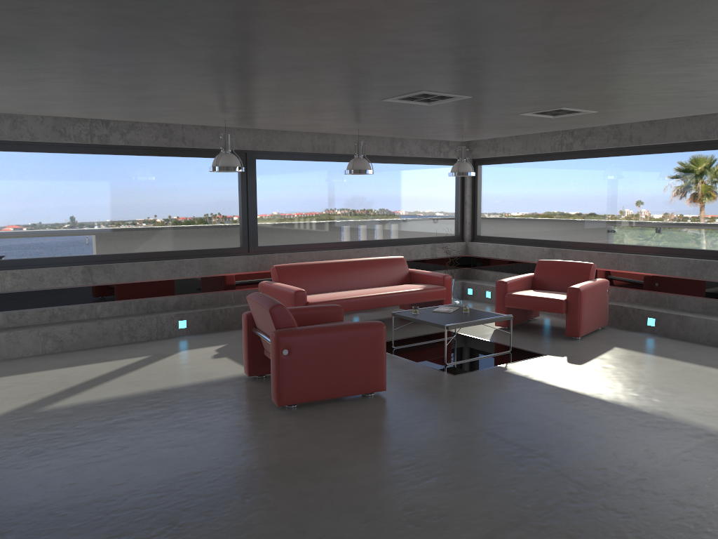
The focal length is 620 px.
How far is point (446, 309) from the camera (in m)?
7.507
